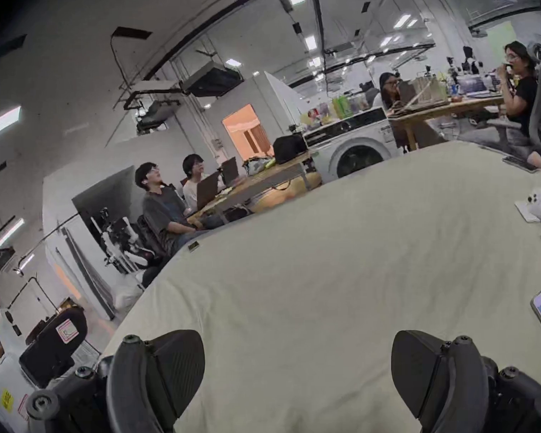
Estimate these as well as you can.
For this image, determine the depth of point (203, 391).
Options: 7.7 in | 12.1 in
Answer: 12.1 in
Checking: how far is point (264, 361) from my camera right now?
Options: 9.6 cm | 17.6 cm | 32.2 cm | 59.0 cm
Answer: 32.2 cm
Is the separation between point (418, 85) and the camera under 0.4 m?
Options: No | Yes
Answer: No
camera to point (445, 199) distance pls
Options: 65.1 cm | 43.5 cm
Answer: 43.5 cm
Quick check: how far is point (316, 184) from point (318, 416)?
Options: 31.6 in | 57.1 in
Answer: 57.1 in
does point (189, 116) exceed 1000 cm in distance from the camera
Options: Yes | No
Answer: No
